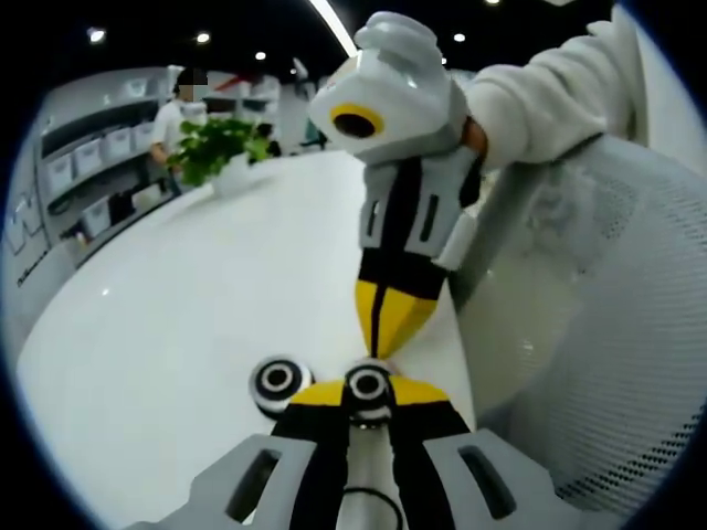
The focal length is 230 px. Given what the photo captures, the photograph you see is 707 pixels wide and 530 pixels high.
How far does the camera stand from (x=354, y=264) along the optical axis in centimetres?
26.8

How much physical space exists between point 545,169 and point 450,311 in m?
0.162

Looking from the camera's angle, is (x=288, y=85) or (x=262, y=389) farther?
(x=288, y=85)

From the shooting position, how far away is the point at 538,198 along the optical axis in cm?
15.5

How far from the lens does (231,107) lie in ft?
8.206

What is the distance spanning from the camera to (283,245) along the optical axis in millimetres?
321

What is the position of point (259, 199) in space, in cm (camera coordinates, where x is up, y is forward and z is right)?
(19.1, 56.4, -27.6)

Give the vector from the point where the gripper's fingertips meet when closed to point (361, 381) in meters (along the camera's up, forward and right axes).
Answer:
(-0.004, 0.008, -0.004)

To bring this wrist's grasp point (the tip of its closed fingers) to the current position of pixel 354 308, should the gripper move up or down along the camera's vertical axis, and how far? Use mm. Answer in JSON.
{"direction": "up", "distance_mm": 25}

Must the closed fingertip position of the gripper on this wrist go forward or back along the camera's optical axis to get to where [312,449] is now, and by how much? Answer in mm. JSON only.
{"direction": "back", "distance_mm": 61}

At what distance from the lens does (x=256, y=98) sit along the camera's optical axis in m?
2.767

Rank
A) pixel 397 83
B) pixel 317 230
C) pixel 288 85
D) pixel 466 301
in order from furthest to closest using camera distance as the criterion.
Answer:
pixel 288 85 → pixel 317 230 → pixel 466 301 → pixel 397 83

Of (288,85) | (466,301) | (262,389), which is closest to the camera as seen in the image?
(262,389)

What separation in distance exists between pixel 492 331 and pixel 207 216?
0.638 metres

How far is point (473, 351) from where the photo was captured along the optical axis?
181mm

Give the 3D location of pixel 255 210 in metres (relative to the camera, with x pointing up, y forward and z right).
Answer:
(0.139, 0.485, -0.243)

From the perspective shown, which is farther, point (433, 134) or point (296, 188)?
point (296, 188)

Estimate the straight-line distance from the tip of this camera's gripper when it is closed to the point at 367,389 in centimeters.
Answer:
0.8

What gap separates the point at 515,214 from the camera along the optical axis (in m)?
0.180

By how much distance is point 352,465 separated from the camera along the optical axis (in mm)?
98

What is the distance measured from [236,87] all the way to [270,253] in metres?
3.727

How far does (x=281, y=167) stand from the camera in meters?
1.094

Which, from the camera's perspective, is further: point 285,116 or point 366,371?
point 285,116

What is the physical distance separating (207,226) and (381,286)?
47.5 cm

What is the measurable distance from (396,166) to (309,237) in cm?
21.5

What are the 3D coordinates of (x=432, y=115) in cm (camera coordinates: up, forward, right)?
(7.2, 8.7, 3.2)

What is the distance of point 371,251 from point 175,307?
0.245m
